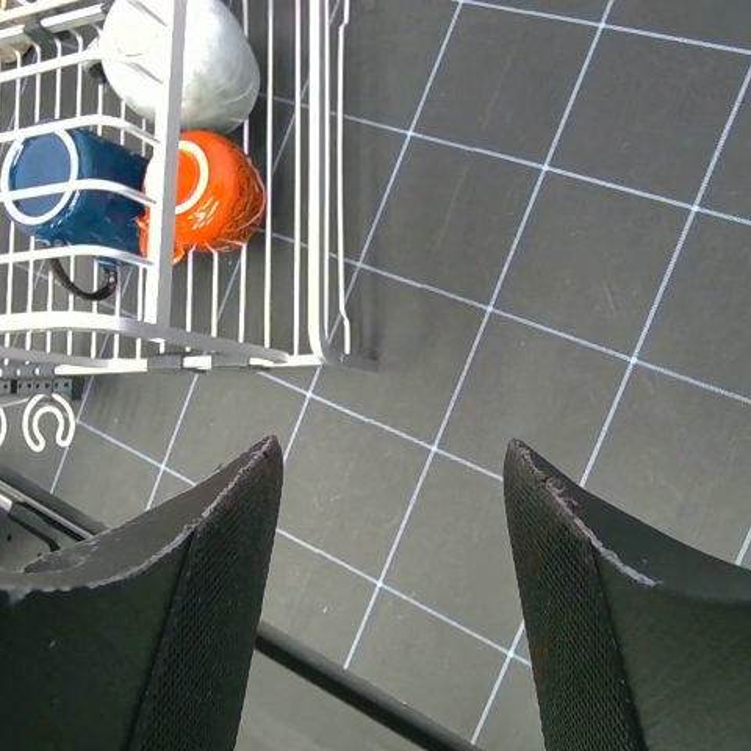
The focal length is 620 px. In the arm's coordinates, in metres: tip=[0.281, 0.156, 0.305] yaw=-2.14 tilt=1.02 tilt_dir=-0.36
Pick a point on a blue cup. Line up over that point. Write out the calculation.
Blue cup: pixel (75, 218)
Where the gripper would land: (533, 446)
Gap right in the image ≈ -0.289 m
Gap up in the image ≈ 0.152 m
Image right, in the arm's axes = (cos(yaw), sin(yaw)) = (cos(-2.14), sin(-2.14)) = (-0.539, -0.842)
Image up, in the arm's axes = (-sin(yaw), cos(yaw)) = (0.842, -0.539)
Move = gap right × image right + gap up × image up = -0.289 × (-0.539, -0.842) + 0.152 × (0.842, -0.539) = (0.284, 0.161) m
Goal = tip + move = (0.281, 0.156) + (0.284, 0.161) = (0.565, 0.317) m
Distance to move = √(0.284² + 0.161²) = 0.326 m
Lined up before moving (within 0.02 m)? 0.326 ≥ 0.02, so no
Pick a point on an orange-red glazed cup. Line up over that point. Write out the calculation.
Orange-red glazed cup: pixel (221, 191)
Where the gripper would land: (533, 446)
Gap right in the image ≈ -0.192 m
Gap up in the image ≈ 0.169 m
Image right, in the arm's axes = (cos(yaw), sin(yaw)) = (cos(-2.14), sin(-2.14)) = (-0.539, -0.842)
Image up, in the arm's axes = (-sin(yaw), cos(yaw)) = (0.842, -0.539)
Move = gap right × image right + gap up × image up = -0.192 × (-0.539, -0.842) + 0.169 × (0.842, -0.539) = (0.246, 0.071) m
Goal = tip + move = (0.281, 0.156) + (0.246, 0.071) = (0.527, 0.227) m
Distance to move = √(0.246² + 0.071²) = 0.256 m
Lined up before moving (within 0.02 m)? 0.256 ≥ 0.02, so no
